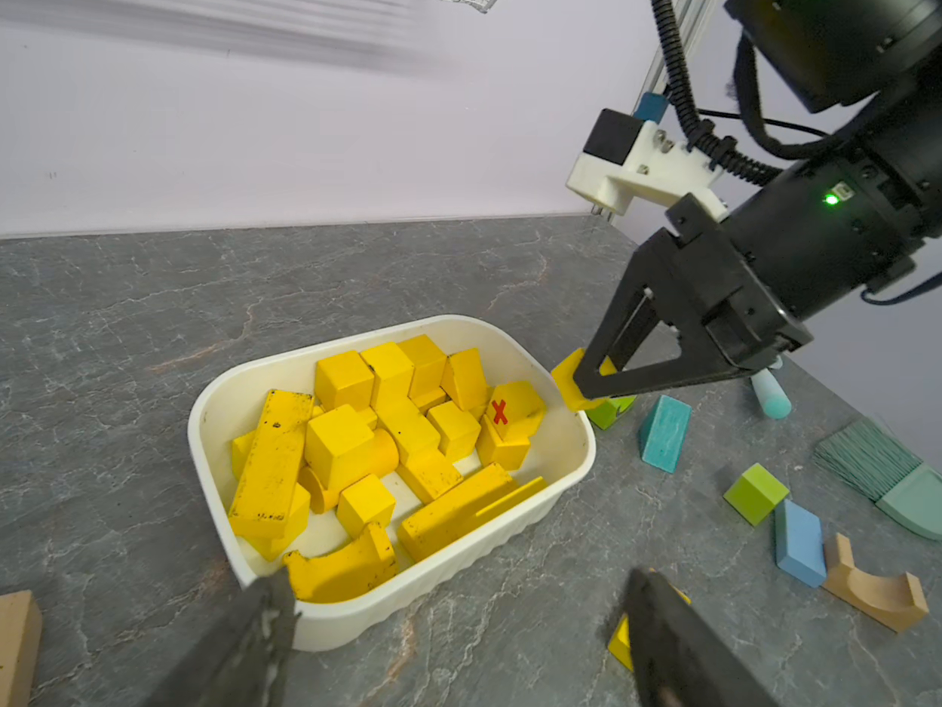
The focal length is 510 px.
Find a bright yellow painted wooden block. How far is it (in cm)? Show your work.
Pixel: (342, 373)
Opposite edges: (315, 381), (374, 379)
Span in the image = √((374 − 315)² + (381 − 379)²) = 59 px
Physical span ≈ 4.0 cm
Distance from the camera = focal length × physical span / span in the image = 510 × 4.0 / 59 = 34.6 cm
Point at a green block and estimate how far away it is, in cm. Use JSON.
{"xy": [754, 493], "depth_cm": 40.9}
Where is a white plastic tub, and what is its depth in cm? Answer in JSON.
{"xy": [226, 408], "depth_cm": 31.6}
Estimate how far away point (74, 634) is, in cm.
25.1
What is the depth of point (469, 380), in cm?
39.1
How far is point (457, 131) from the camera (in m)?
0.692
